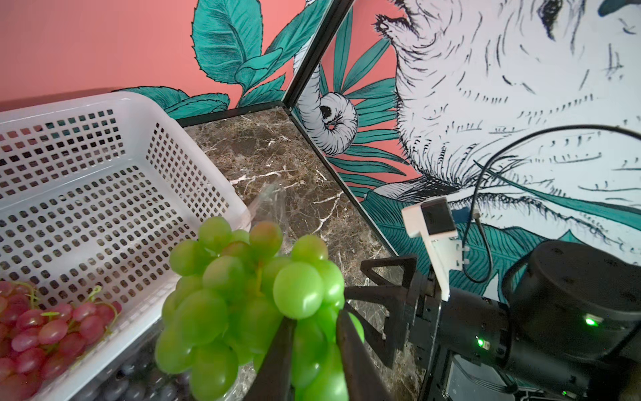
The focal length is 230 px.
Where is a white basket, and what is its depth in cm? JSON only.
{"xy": [112, 187], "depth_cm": 35.0}
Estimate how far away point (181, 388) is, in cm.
24.8
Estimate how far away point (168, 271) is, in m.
0.339
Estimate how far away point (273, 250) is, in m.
0.111
